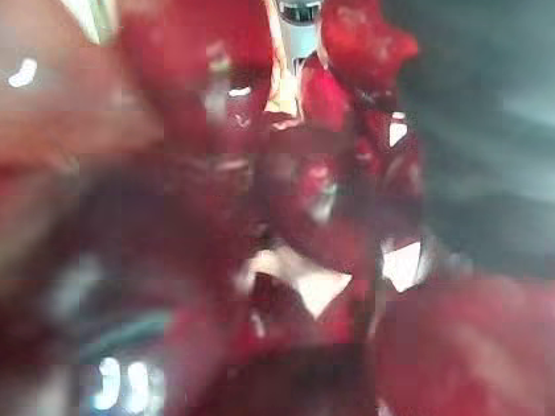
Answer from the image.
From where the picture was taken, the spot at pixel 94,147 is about 7 cm away.
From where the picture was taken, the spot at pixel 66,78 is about 8 cm away.
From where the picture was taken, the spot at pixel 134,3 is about 9 cm away.
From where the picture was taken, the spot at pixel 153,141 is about 9 cm away.
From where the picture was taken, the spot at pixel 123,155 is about 8 cm away.
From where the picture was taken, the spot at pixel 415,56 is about 8 cm away.
